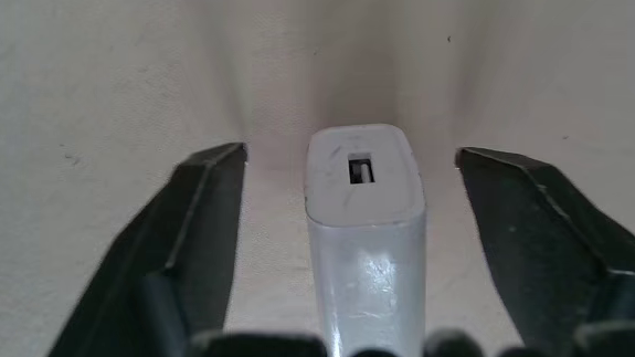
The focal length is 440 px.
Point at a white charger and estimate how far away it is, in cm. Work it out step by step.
Position in the image: (364, 202)
Edges: (310, 249), (424, 246)
Size in pixels = √((424 − 310)² + (249 − 246)²) = 114 px
Real size ≈ 2.2 cm
Distance from the camera = focal length × real size ÷ size in pixels = 440 × 2.2 ÷ 114 = 8.5 cm
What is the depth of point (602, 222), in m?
0.067
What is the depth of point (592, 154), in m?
0.120
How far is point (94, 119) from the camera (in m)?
0.111
